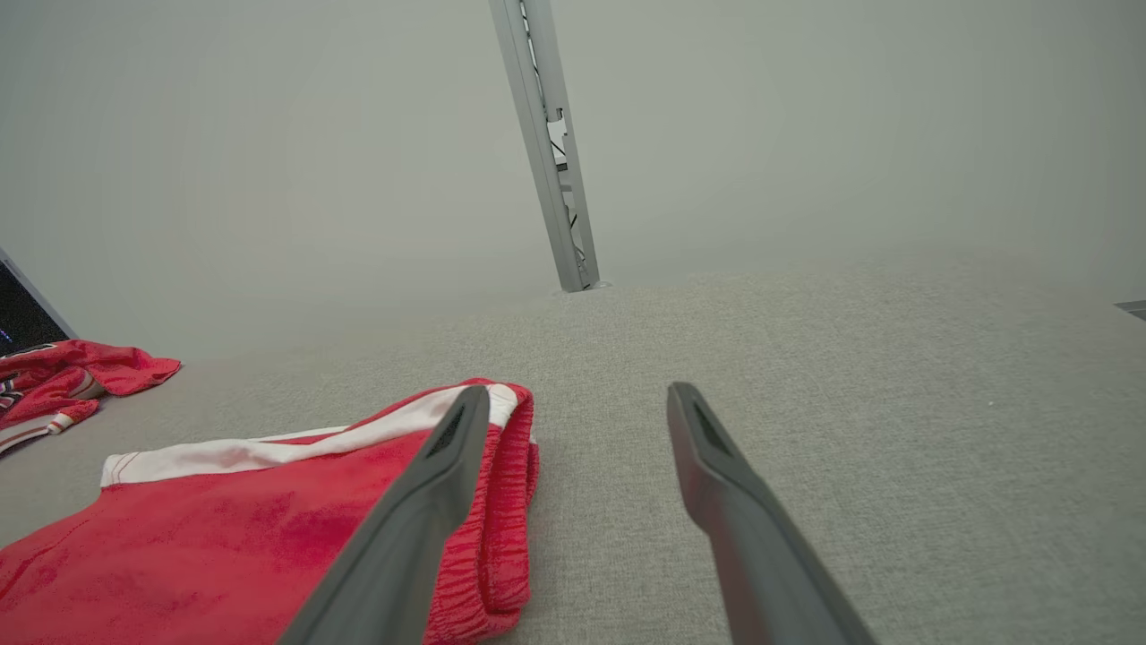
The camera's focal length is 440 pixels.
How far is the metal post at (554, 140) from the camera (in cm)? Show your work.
Physical size: about 6.5 cm
Endpoints: (527, 147), (573, 137)
Size in the image = sqrt((573 - 527)^2 + (147 - 137)^2) = 47 px
Distance = focal length * physical size / size in the image = 440 * 6.5 / 47 = 60.9 cm
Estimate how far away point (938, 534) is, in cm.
16.4
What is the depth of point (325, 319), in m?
0.758
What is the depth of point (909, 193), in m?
0.609
